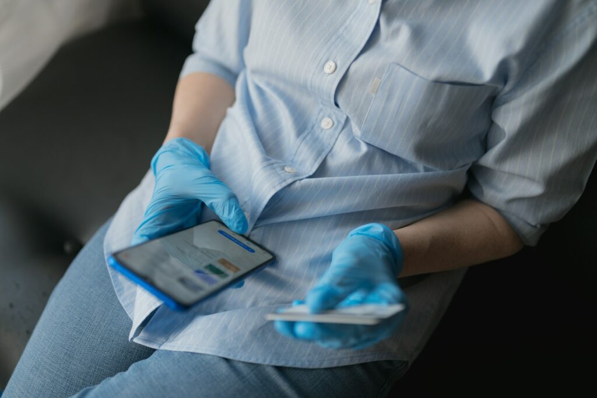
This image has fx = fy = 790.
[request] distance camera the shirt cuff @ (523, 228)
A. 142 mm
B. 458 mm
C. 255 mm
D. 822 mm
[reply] D
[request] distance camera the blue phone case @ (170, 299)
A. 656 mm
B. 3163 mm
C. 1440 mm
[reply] A
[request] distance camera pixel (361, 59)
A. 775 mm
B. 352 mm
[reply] A
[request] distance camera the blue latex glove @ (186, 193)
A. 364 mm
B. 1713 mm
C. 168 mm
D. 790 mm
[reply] D
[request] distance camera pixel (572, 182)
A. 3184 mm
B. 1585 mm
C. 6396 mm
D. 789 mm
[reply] D
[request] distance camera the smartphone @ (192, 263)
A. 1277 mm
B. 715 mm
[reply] B
